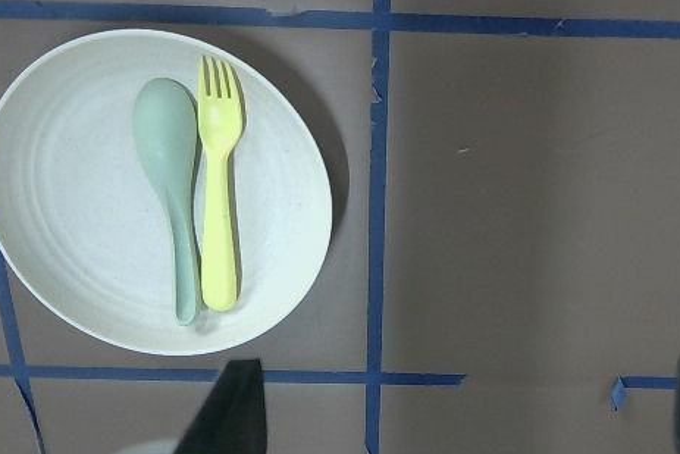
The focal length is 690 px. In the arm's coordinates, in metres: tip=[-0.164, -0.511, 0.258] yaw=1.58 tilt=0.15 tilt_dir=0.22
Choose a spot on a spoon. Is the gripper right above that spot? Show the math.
Spoon: at (163, 112)
Spot straight below the gripper: (432, 119)
Offset right in the image ≈ -0.153 m
Offset up in the image ≈ 0.010 m
Image right, in the arm's axes = (cos(yaw), sin(yaw)) = (cos(1.58), sin(1.58)) = (-0.009, 1.000)
Image up, in the arm's axes = (-sin(yaw), cos(yaw)) = (-1.000, -0.009)
Move = offset right × image right + offset up × image up = -0.153 × (-0.009, 1.000) + 0.010 × (-1.000, -0.009) = (-0.009, -0.153) m
Goal = tip + move = (-0.164, -0.511) + (-0.009, -0.153) = (-0.173, -0.664) m
Distance to move = √((-0.009)² + (-0.153)²) = 0.153 m
Lined up (within 0.02 m)? 0.153 ≥ 0.02, so no
